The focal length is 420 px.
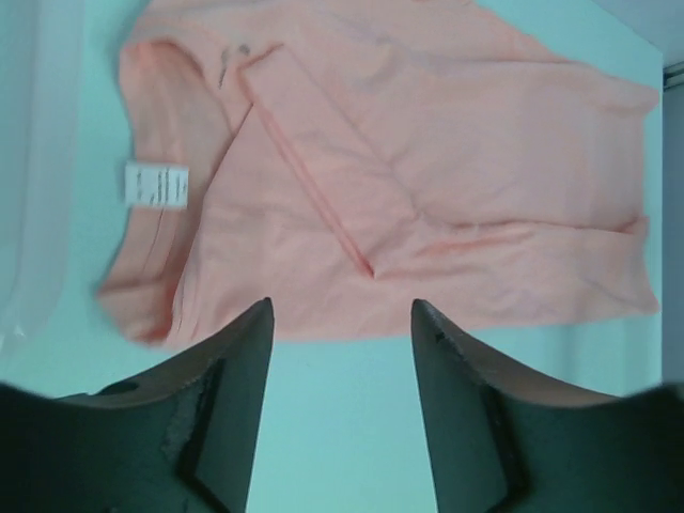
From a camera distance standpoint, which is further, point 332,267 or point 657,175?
point 657,175

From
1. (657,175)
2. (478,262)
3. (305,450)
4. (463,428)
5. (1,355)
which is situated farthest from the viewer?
(657,175)

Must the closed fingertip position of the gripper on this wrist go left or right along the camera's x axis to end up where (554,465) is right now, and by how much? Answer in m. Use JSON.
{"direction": "right", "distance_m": 0.030}

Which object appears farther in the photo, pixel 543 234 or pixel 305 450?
pixel 543 234

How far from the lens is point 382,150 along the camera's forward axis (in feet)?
1.13

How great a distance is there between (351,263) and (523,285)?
8.56 inches

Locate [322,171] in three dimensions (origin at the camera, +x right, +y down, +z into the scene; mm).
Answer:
(-18, -66, 312)

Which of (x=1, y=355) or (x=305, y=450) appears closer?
(x=1, y=355)

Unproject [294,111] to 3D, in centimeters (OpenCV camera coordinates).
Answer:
(-3.7, -10.7, 30.0)

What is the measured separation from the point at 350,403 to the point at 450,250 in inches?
6.39

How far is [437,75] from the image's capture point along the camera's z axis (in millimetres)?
379

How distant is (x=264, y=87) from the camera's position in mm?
288

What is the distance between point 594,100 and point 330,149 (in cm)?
40.1

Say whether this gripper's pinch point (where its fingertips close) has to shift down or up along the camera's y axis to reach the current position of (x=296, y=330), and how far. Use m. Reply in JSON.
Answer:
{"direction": "down", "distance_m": 0.033}

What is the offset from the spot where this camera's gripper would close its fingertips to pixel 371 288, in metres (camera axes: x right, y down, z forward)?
(0.022, 0.005, 0.184)

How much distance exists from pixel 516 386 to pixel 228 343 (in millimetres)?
66

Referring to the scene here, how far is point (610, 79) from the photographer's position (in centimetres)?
53.3

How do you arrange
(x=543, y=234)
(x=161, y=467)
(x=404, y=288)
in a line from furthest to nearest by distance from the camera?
(x=543, y=234)
(x=404, y=288)
(x=161, y=467)

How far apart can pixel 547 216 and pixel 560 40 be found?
212 mm

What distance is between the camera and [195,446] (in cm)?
7.4

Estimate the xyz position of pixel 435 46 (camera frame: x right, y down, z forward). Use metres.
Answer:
(0.082, -0.195, 0.379)

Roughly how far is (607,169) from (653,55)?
0.765ft

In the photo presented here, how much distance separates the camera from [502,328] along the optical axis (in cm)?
42.2

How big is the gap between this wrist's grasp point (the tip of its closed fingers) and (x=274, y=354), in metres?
0.16

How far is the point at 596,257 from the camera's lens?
0.52 m

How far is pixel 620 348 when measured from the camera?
549 millimetres

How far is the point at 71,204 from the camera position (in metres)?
0.23
